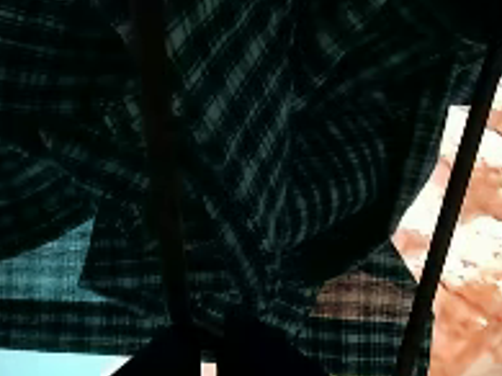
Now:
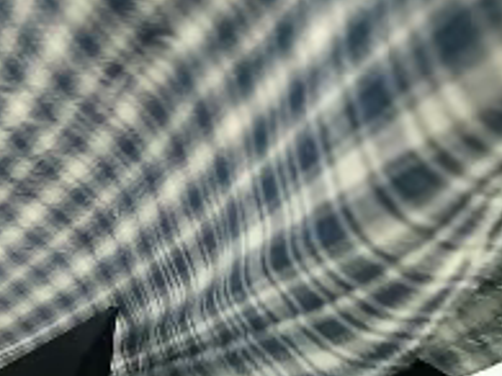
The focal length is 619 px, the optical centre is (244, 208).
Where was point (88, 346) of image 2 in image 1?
on the gripper
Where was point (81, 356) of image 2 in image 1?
on the gripper
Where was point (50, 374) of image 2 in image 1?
on the gripper
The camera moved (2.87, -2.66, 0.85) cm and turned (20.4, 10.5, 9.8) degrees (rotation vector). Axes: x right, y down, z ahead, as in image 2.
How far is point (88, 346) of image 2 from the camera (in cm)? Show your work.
In image 1: it moves with the camera, so can't triangulate
Depth ≈ 12.2 cm
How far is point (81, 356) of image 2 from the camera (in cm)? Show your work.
In image 1: it moves with the camera, so can't triangulate
Depth ≈ 11.7 cm
